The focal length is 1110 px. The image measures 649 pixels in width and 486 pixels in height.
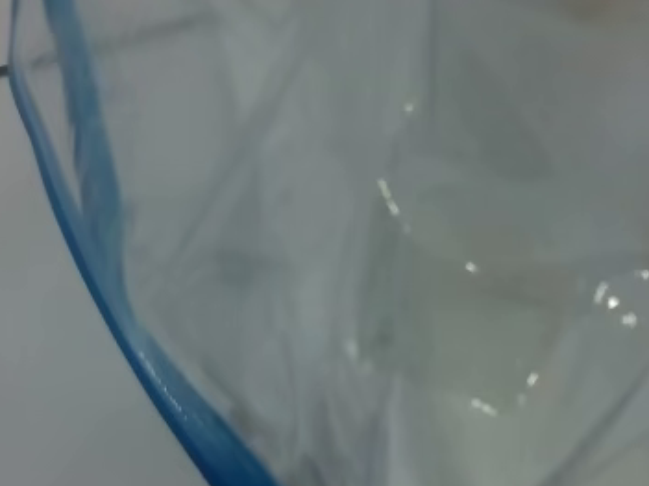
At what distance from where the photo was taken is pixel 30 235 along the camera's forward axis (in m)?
0.639

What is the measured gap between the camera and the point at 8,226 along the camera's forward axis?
2.087ft

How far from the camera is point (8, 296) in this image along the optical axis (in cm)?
64.5

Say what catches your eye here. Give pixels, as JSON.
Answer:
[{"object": "strip", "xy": [104, 244]}]

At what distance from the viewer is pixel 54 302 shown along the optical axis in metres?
0.648

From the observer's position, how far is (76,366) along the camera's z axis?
658 millimetres

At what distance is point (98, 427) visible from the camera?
669mm
